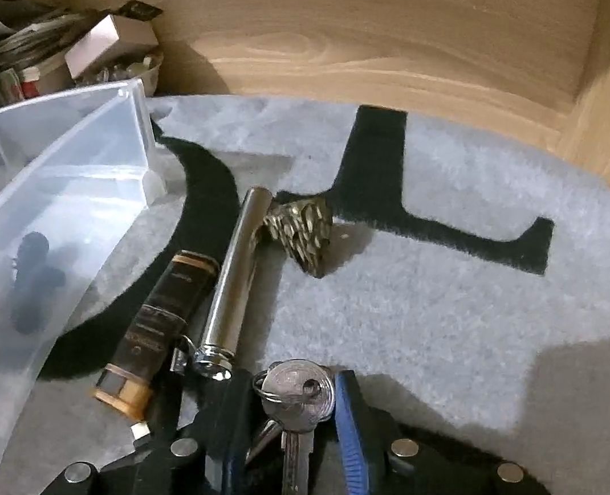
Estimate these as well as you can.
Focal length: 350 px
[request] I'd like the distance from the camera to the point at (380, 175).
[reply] approx. 0.221 m
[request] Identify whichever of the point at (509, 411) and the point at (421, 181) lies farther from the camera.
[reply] the point at (421, 181)
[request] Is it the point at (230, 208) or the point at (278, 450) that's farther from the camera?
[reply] the point at (230, 208)
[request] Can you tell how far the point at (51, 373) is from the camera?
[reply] approx. 0.120 m
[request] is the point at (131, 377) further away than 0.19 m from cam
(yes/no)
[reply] no
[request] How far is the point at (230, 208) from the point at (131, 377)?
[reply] approx. 0.111 m
